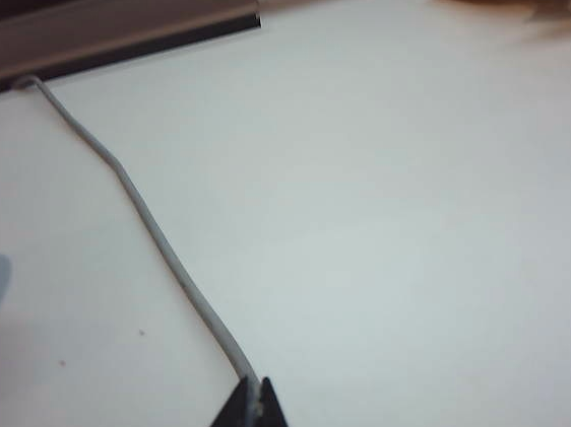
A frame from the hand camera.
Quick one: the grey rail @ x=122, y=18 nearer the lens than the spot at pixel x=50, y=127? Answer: no
